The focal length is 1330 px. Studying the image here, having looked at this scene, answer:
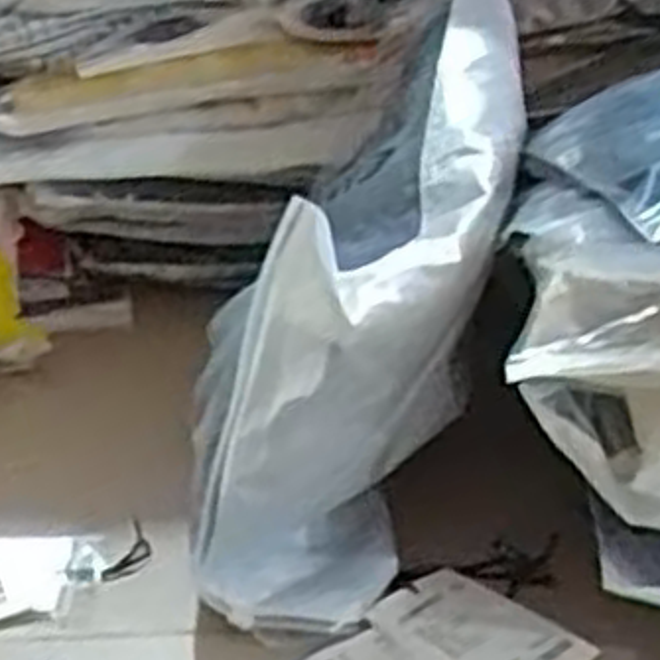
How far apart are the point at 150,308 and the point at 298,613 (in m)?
0.449

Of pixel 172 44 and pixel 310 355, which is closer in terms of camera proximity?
pixel 310 355

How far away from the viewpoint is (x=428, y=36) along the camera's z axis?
885mm

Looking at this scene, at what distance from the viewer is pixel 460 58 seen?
33.19 inches

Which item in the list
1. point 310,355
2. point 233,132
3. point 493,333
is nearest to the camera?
point 310,355

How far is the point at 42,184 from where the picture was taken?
3.446ft

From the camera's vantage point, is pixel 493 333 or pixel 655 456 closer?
pixel 655 456

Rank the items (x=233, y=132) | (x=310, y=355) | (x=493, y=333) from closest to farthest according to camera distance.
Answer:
(x=310, y=355)
(x=493, y=333)
(x=233, y=132)

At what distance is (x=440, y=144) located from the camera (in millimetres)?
762

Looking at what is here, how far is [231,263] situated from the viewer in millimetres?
1051

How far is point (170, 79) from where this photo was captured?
1.044 m

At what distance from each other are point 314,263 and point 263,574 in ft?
0.641

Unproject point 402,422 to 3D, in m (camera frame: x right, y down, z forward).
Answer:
(0.038, 0.048, 0.698)

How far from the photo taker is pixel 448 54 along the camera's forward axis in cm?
85.0

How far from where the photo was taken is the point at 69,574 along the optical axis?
74.1 cm

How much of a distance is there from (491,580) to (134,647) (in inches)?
8.01

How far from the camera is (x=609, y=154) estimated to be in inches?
28.16

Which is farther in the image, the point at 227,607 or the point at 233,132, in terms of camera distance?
the point at 233,132

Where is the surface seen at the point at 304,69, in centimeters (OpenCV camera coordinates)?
(-2.0, -20.7, 105.6)

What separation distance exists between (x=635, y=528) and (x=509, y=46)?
350 millimetres

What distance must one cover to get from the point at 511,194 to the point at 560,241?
0.132 m

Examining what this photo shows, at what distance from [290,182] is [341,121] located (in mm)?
62

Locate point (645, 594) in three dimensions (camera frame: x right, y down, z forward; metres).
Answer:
(0.149, 0.125, 0.637)
